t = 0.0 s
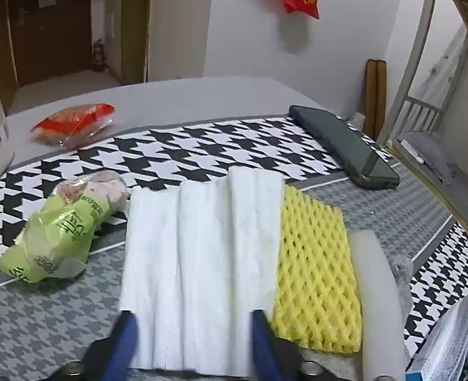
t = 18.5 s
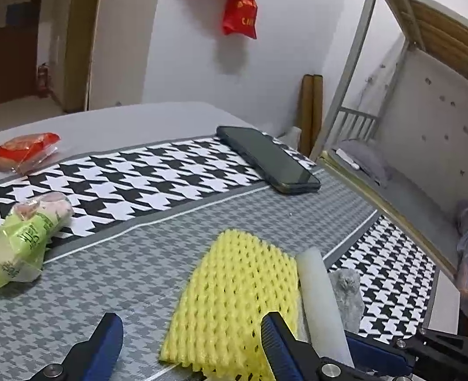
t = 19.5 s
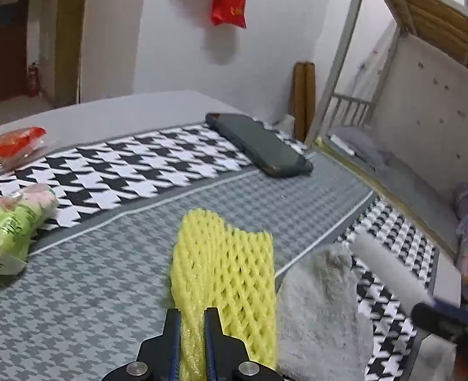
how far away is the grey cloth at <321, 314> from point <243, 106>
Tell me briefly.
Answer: It comes to 182.4 centimeters.
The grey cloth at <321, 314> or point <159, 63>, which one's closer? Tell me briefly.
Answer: Looks like the grey cloth at <321, 314>.
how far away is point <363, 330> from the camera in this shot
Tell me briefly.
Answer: Somewhere near 15.0 centimeters.
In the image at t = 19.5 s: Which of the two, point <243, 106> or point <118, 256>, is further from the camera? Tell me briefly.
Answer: Point <243, 106> lies farther out.
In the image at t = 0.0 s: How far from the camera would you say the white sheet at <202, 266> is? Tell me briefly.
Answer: Estimated at 12.6 centimeters.
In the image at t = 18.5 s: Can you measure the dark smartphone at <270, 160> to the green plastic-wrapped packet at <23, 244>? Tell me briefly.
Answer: Around 29.1 centimeters, point to point.
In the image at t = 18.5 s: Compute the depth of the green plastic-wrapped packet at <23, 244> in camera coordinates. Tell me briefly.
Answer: Maybe 11.7 centimeters.
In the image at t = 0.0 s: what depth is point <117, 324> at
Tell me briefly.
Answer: 9.0 centimeters.
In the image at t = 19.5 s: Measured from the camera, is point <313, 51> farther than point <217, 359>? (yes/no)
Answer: yes
